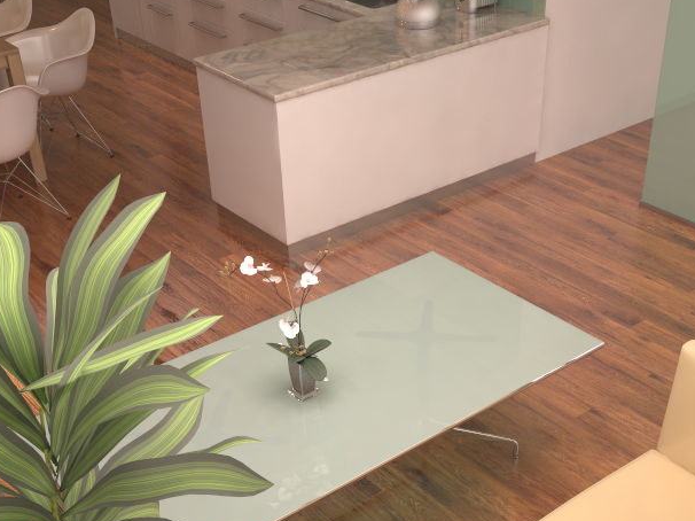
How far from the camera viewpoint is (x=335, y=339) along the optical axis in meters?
3.72

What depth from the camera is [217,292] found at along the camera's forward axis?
5.18 m

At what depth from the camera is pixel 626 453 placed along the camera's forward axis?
155 inches

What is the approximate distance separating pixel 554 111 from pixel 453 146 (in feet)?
2.90

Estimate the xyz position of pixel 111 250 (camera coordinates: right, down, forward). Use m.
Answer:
(-0.34, -0.01, 1.50)

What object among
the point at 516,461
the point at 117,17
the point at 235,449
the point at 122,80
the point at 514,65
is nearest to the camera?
the point at 235,449

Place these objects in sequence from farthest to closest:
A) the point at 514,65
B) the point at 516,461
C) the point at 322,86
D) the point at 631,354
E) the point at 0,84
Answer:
the point at 0,84 → the point at 514,65 → the point at 322,86 → the point at 631,354 → the point at 516,461

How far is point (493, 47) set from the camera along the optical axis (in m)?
5.84

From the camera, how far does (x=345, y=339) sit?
3.72 metres

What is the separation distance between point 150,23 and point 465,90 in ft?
11.7

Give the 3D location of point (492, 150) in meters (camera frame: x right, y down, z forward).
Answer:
(0.87, -0.65, 6.15)

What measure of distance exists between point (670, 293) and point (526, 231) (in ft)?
3.09

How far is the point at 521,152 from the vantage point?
632 cm

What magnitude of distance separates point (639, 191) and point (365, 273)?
74.3 inches

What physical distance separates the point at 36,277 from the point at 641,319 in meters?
3.09

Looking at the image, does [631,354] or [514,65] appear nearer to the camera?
[631,354]

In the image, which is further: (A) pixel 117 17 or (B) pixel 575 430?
(A) pixel 117 17

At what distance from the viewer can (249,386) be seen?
3.48 m

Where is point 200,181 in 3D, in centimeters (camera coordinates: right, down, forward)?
(-90, -47, 638)

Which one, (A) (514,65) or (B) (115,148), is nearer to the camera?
(A) (514,65)

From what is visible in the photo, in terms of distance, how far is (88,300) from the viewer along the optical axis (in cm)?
148

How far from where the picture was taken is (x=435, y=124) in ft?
18.9

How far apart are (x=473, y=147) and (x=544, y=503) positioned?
2.80 meters
